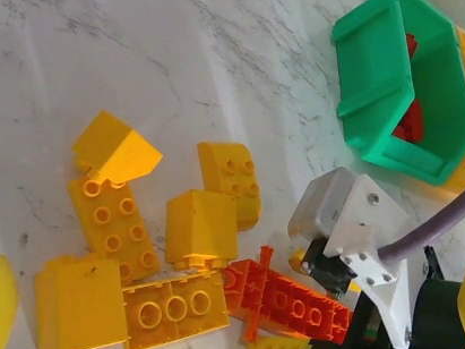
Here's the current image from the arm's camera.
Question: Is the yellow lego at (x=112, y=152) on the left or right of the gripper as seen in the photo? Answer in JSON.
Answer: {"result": "left"}

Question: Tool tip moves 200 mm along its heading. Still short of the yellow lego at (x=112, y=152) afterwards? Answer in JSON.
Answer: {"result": false}

